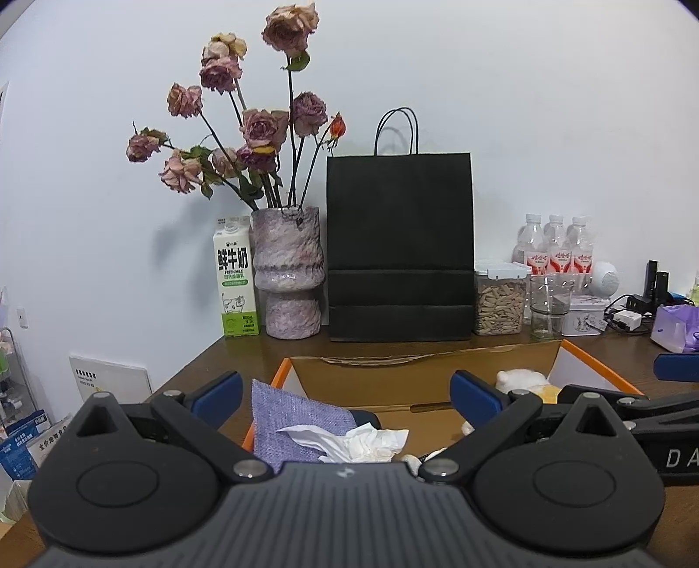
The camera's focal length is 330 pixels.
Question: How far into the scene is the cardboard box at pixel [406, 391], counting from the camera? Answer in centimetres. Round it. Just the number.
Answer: 35

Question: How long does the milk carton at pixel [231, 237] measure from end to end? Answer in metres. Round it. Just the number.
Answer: 0.24

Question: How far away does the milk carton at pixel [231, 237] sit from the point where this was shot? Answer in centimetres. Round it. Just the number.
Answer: 59

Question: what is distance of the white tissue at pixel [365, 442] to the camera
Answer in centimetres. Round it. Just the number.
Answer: 22

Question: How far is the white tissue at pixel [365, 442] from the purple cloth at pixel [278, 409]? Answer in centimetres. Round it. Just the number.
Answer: 7

